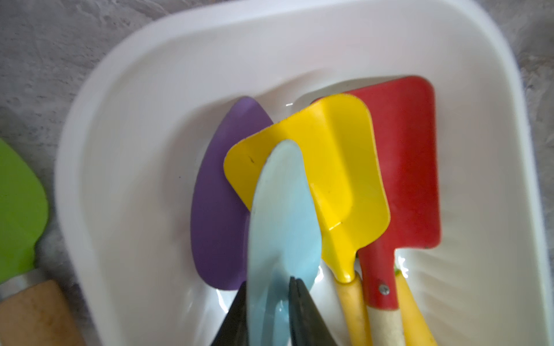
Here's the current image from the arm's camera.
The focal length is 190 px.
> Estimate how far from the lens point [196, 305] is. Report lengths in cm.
12.2
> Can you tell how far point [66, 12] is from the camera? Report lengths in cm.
10.2
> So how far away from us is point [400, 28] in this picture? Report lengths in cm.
7.7
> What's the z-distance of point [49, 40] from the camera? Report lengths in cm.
10.2
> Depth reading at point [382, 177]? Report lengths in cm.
11.2
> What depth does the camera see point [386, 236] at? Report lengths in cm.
11.5
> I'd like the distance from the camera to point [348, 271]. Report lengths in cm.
11.4
